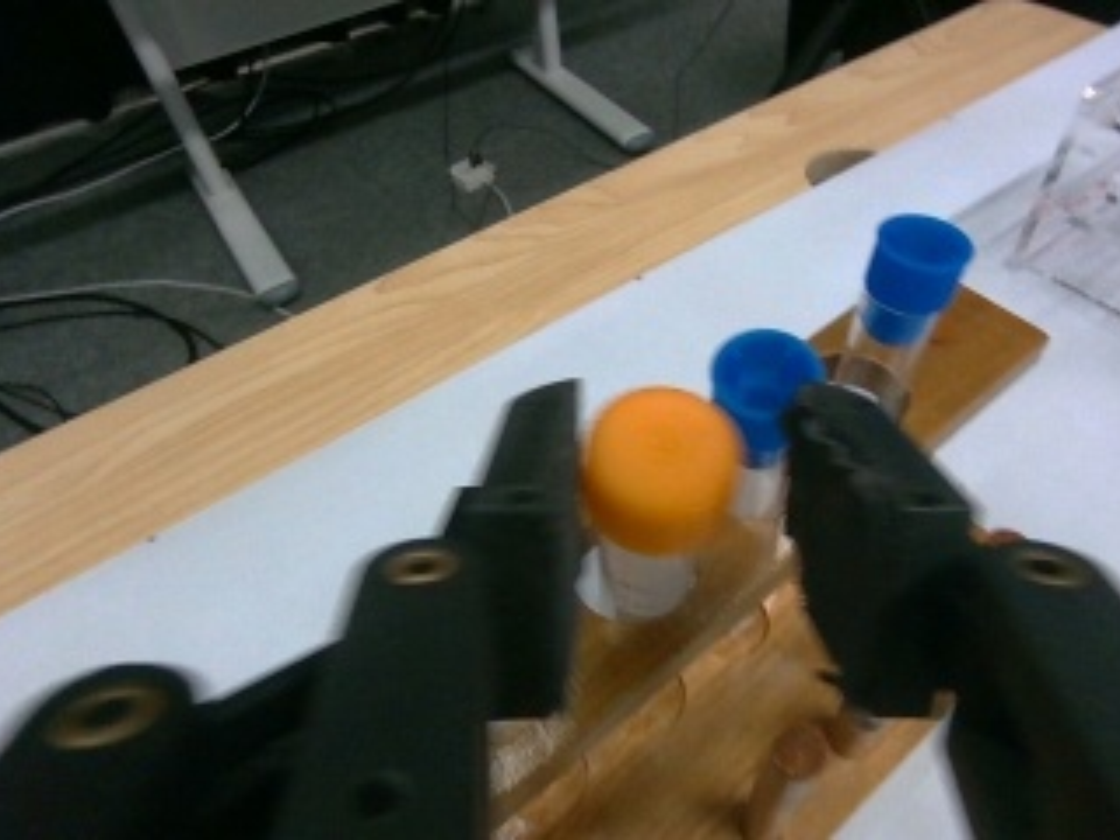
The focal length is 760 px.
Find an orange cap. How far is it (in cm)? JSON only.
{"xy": [663, 453], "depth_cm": 9.3}
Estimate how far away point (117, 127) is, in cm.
165.9
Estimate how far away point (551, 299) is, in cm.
33.8
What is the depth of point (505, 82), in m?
1.708
